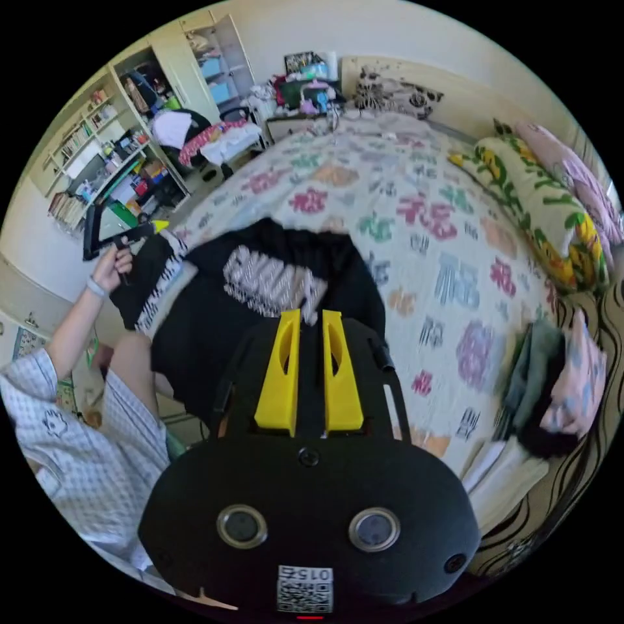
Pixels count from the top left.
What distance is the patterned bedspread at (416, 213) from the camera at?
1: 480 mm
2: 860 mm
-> 1
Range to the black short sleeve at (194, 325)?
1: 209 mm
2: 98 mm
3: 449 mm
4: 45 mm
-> 3
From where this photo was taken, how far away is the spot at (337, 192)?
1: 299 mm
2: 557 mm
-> 2
